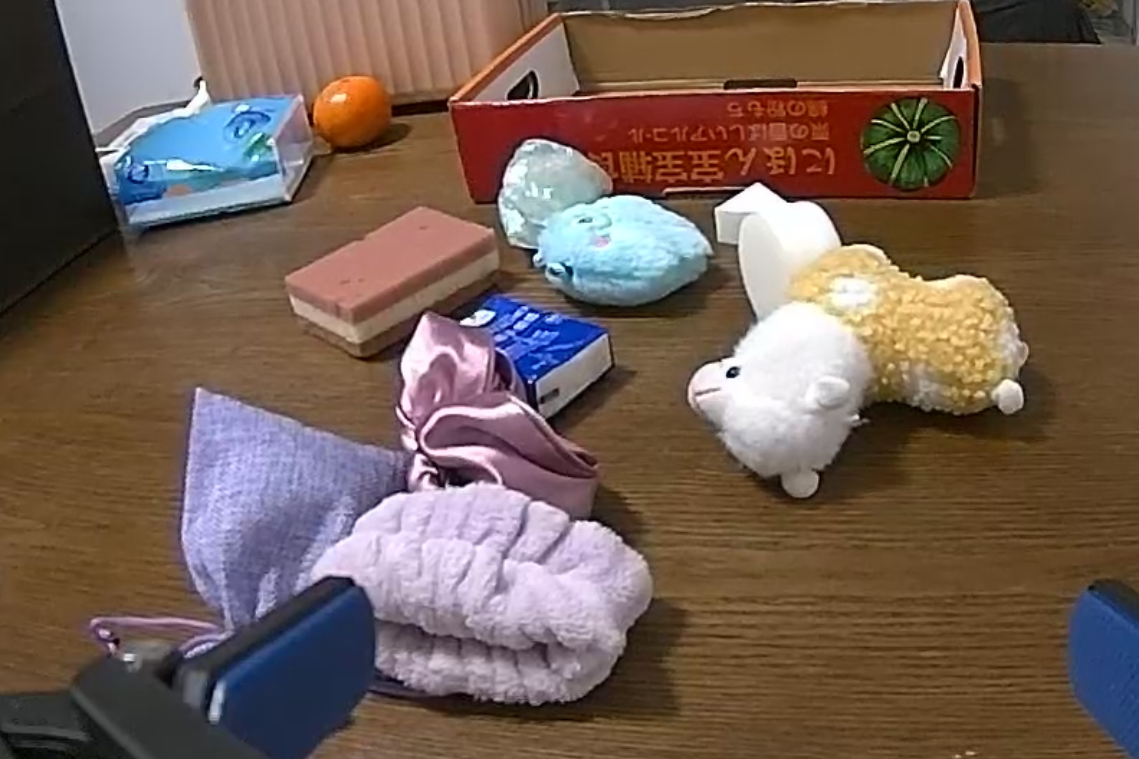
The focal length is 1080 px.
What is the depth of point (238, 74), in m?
0.867
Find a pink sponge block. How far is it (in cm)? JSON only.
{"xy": [360, 293], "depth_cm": 52.6}
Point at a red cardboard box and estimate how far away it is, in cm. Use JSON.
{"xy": [839, 99], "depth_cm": 61.3}
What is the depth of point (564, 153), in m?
0.593
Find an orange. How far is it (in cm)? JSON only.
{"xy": [351, 112], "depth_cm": 80.0}
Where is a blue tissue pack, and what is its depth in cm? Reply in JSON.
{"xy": [560, 352], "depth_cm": 47.4}
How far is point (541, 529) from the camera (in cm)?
34.4
